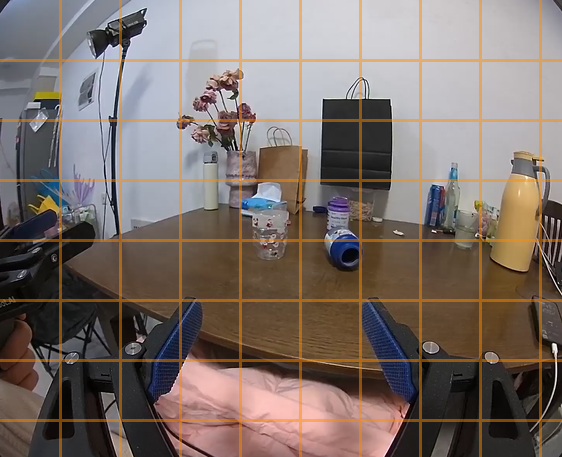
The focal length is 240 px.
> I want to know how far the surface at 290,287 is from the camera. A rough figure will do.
362 mm.
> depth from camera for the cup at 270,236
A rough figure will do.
440 mm.
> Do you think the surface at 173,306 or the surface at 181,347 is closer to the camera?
The surface at 181,347.
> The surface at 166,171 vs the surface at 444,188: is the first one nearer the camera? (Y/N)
N.
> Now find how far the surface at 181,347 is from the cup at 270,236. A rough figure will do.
362 mm.
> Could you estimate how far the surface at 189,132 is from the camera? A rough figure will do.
1091 mm.
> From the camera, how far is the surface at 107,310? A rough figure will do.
433 mm.
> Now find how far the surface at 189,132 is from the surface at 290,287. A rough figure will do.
1050 mm.
